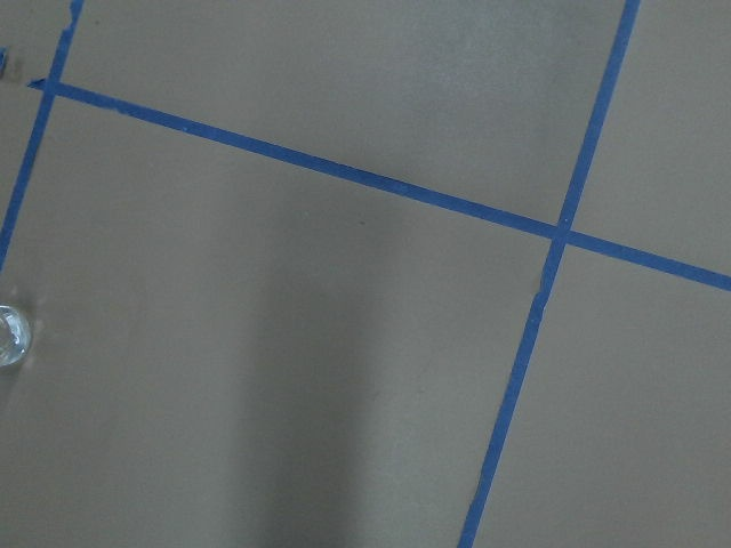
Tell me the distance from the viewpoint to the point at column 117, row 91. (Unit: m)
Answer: roughly 0.403 metres
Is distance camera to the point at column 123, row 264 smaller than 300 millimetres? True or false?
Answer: false
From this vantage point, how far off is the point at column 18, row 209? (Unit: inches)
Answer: roughly 16.0 inches
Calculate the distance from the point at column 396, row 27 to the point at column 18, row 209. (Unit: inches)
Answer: roughly 12.6 inches
